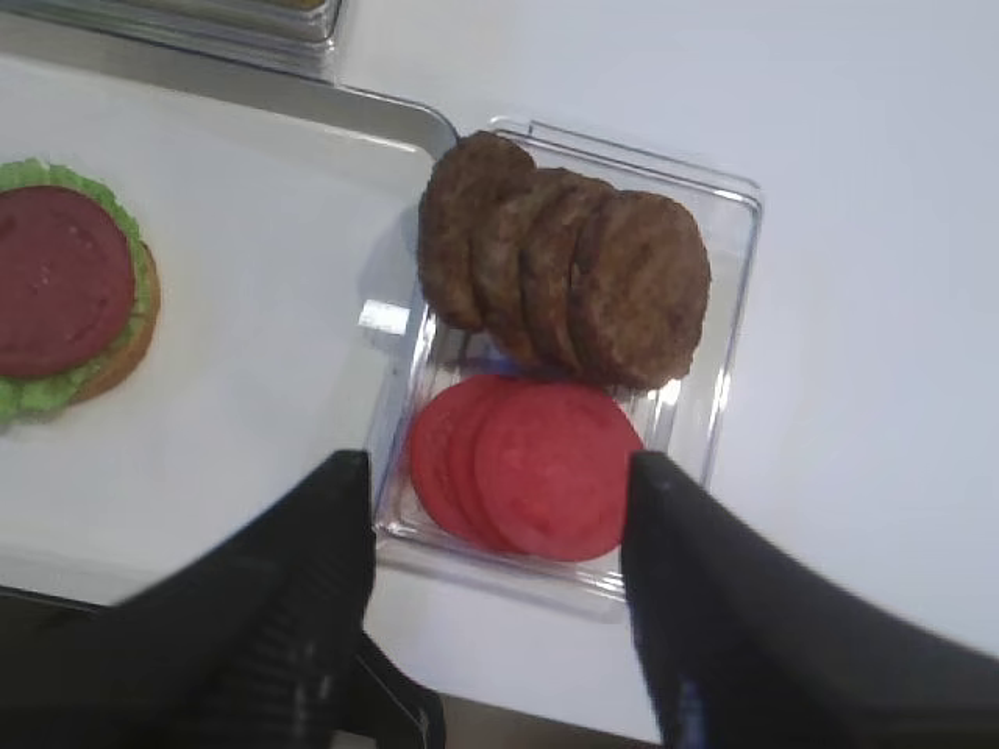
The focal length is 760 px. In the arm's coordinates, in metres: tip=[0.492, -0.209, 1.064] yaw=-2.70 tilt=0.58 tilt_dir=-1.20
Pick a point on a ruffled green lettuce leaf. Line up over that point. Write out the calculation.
Ruffled green lettuce leaf: pixel (22, 397)
Where the gripper would land: (478, 506)
Gap right in the picture ≈ -0.191 m
Gap up in the picture ≈ 0.045 m
Picture right, in the arm's axes = (cos(yaw), sin(yaw)) = (cos(-2.70), sin(-2.70)) = (-0.904, -0.427)
Picture up, in the arm's axes = (-sin(yaw), cos(yaw)) = (0.427, -0.904)
Move = gap right * picture right + gap up * picture up = -0.191 * (-0.904, -0.427) + 0.045 * (0.427, -0.904) = (0.192, 0.041) m
Goal = tip + move = (0.492, -0.209) + (0.192, 0.041) = (0.684, -0.168) m
Distance to move = sqrt(0.192^2 + 0.041^2) = 0.196 m
Lined up already (within 0.02 m)? 0.196 >= 0.02, so no
